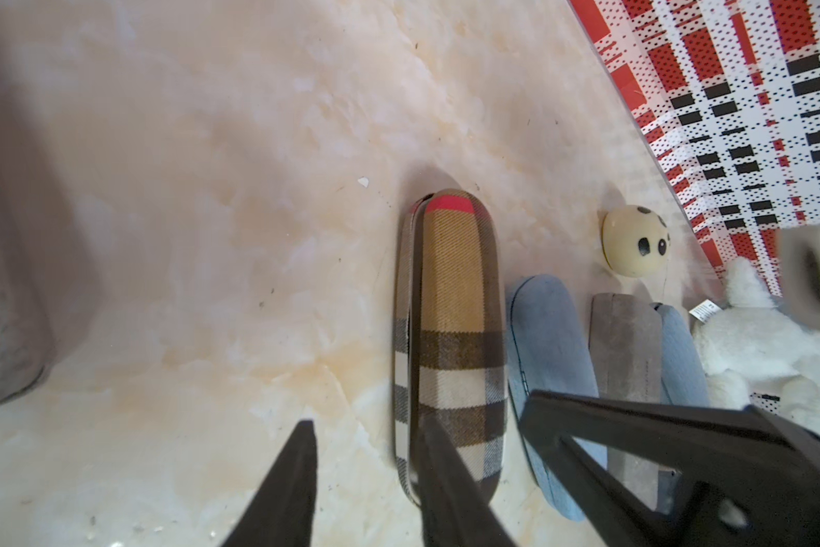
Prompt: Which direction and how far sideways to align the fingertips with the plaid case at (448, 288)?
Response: Right 4.2 centimetres.

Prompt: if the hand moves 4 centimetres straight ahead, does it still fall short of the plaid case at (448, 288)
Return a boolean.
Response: True

